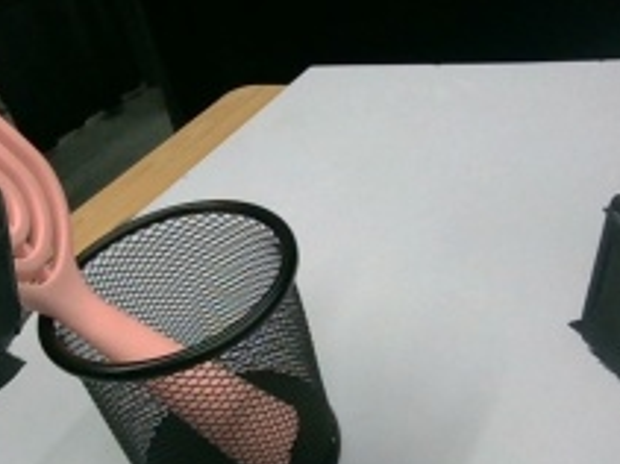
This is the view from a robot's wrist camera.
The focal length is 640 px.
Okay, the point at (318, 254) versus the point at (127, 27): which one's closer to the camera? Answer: point at (318, 254)
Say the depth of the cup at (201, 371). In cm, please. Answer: 18.4
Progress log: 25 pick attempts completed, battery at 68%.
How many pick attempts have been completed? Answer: 25 pick attempts
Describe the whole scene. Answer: A black mesh holder stands on a white surface, with a pink item with a looped, curving head leaning inside it. A light wooden edge shows along the left side of the surface, and the background is dark. Dark gripper parts are visible at the left and right edges of the view.
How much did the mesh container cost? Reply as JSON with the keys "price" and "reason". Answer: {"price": null, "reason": "The photo can't show what the container cost."}
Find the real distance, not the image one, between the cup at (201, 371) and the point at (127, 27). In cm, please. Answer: 248.7
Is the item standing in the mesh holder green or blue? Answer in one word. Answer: Pink
